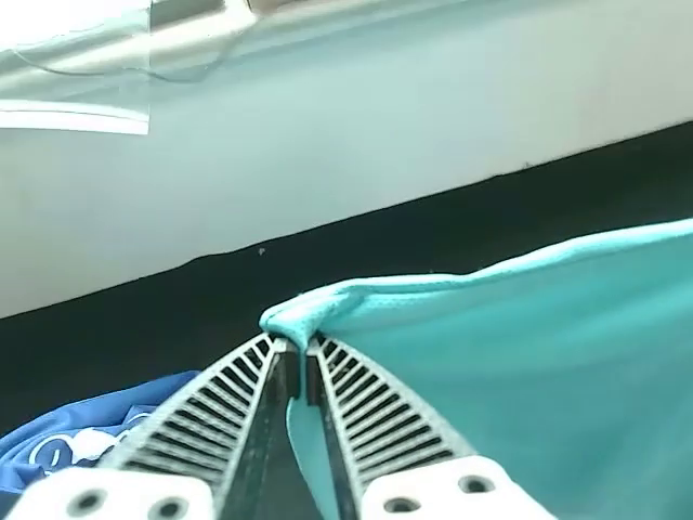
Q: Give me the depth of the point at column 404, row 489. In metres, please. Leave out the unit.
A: 0.073
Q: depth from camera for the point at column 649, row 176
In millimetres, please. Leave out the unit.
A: 697
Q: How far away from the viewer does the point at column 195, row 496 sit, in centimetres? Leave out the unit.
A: 7.1
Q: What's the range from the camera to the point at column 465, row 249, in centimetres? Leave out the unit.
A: 69.3
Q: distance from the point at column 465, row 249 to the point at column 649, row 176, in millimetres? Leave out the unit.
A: 282
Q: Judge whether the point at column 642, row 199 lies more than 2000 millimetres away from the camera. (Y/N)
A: N
